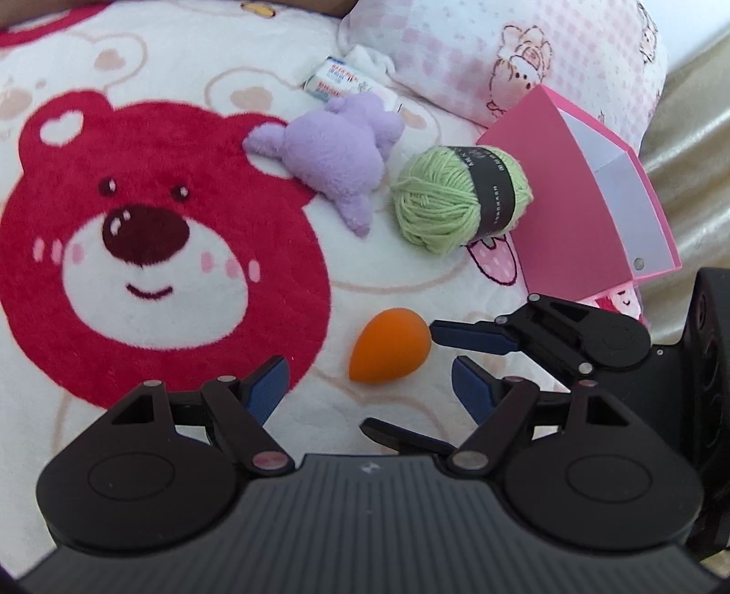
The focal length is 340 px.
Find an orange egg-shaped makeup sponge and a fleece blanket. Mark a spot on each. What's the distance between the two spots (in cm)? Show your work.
Orange egg-shaped makeup sponge: pixel (393, 345), depth: about 18.5 cm
Fleece blanket: pixel (158, 250), depth: about 16.6 cm
Difference in the image plane: about 14.2 cm
Depth difference = 18.5 - 16.6 = 1.9 cm
Distance = sqrt(difference in the image plane^2 + depth difference^2) = sqrt(14.2^2 + 1.9^2) = 14.3 cm
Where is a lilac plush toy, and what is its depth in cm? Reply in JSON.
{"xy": [336, 149], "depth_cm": 21.6}
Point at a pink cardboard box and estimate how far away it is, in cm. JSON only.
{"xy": [594, 231], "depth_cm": 23.4}
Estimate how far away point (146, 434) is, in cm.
5.8
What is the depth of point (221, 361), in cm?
16.5
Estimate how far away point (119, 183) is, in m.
0.16
